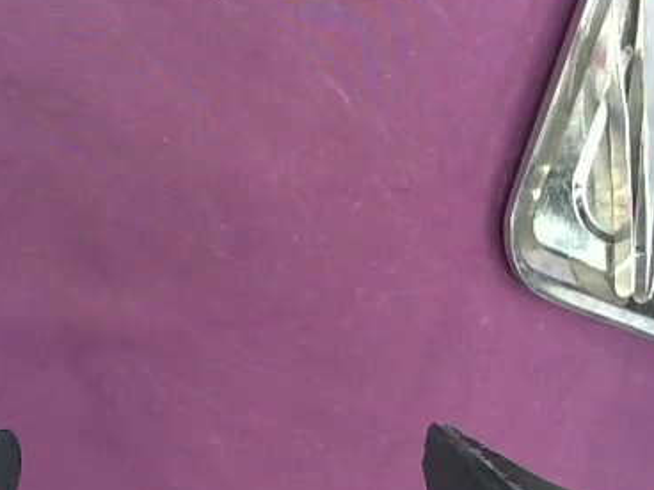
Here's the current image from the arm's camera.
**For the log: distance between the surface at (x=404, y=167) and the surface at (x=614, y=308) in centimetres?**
Close to 13.0cm.

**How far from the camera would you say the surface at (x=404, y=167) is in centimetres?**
28.4cm, roughly.

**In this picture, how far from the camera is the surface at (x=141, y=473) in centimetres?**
That's 25.6cm.

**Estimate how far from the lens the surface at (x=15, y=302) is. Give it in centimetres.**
Roughly 23.0cm.

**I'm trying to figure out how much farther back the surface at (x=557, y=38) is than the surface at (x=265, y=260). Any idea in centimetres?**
That's about 4.3cm.

